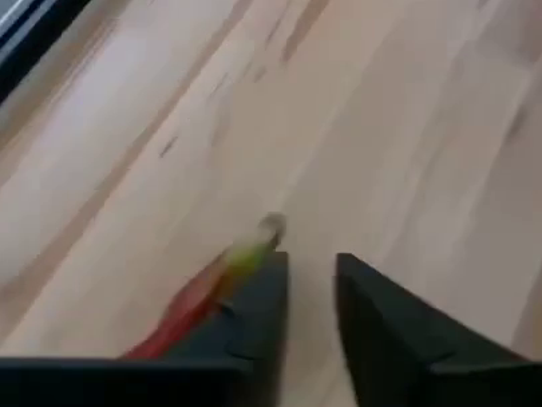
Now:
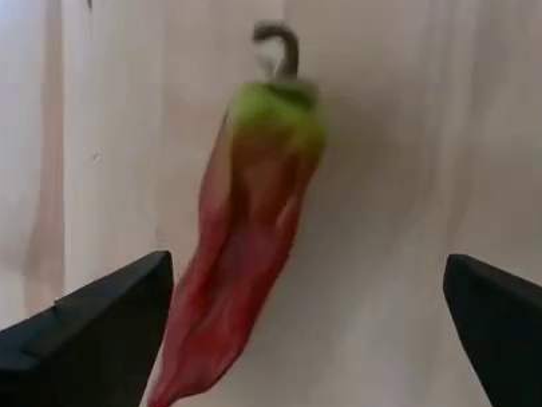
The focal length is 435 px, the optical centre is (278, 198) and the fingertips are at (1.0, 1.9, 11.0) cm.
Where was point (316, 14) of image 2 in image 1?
[308, 207]
